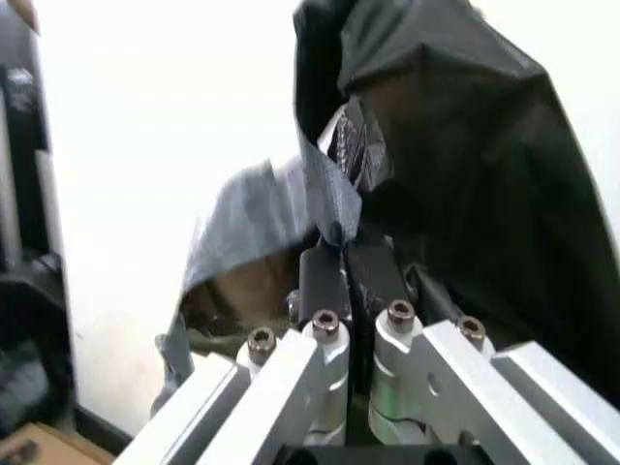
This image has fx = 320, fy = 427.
Give the depth of the surface at (41, 386) relative to the camera. Measure in centimetres. No need to be exact. Answer in a sentence.
Answer:
I'd estimate 71 cm.
Answer this for the image: the surface at (111, 129) closer to the camera than the surface at (40, 220)?
Answer:
yep
Does the surface at (588, 125) appear closer to the camera than the surface at (115, 388) in this picture?
Answer:
yep
Let me know the depth of the surface at (139, 308). Measure in centimetres. No need to be exact. Tell me briefly.
Answer:
60 cm.
How far is the surface at (44, 444) from me, looking through this camera, in centimetres? No need to be exact. Answer in a sentence.
Answer:
That's 64 cm.
So how far is the surface at (40, 220) from the surface at (115, 388), in centimetres? No need to be exact. Tell me briefly.
Answer:
Straight line: 66 cm.
Give an estimate of the distance between the surface at (139, 308) and the surface at (44, 444). Measure in centimetres. No need to be exact. Tell me briefly.
Answer:
Best guess: 31 cm.
